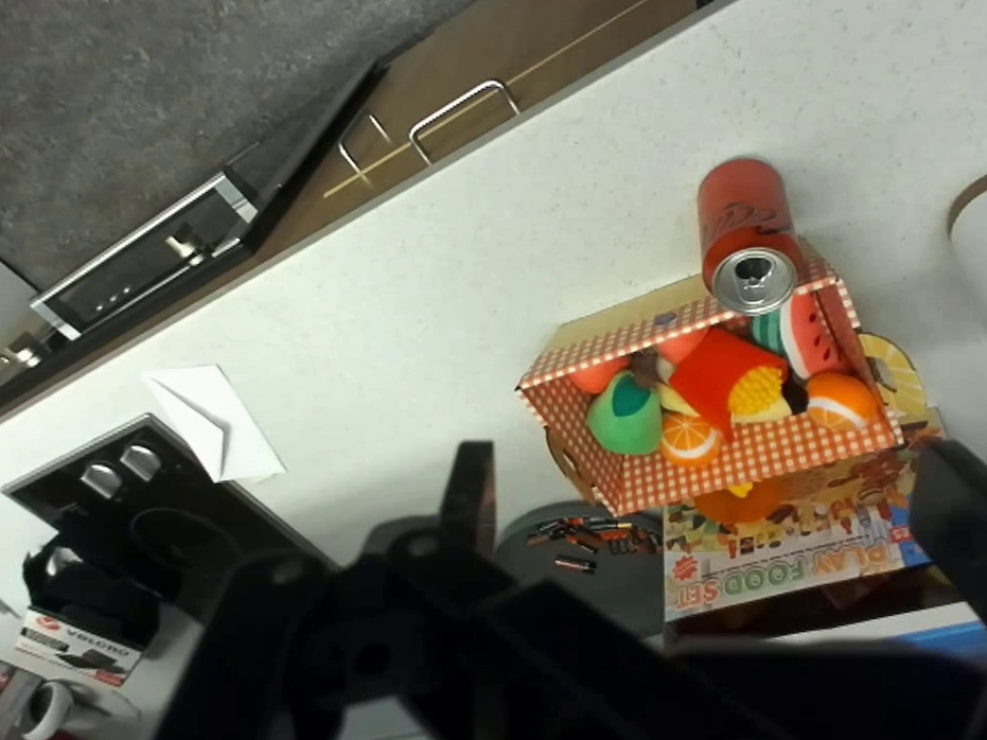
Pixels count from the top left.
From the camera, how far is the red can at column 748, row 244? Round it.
about 51 cm
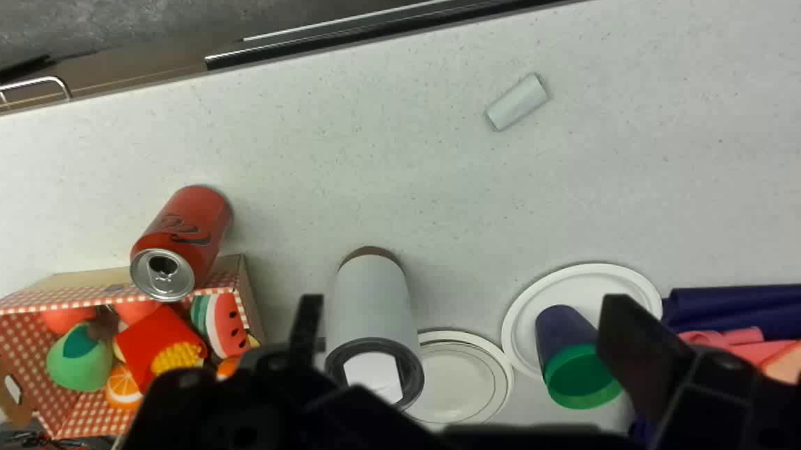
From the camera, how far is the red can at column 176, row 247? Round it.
about 43 cm
